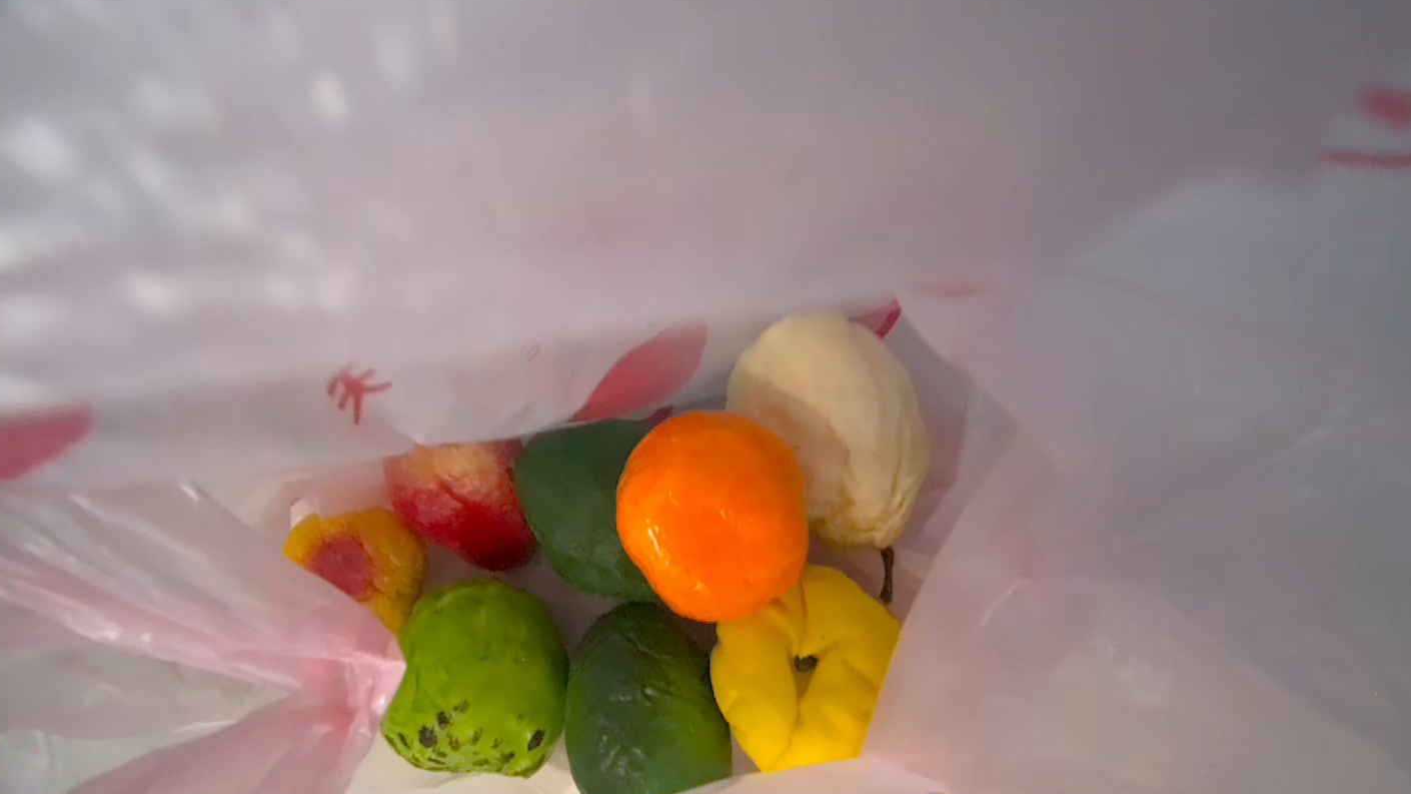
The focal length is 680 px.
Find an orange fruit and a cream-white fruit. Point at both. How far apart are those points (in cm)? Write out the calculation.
Orange fruit: pixel (713, 528), depth ≈ 19.4 cm
Cream-white fruit: pixel (820, 381), depth ≈ 22.7 cm
Difference in the image plane ≈ 5.8 cm
Depth difference = 22.7 - 19.4 = 3.3 cm
Straight-line distance = √(difference in the image plane² + depth difference²) = √(5.8² + 3.3²) = 6.7 cm
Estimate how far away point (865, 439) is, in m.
0.221
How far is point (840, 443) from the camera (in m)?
0.222
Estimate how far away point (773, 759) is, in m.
0.214
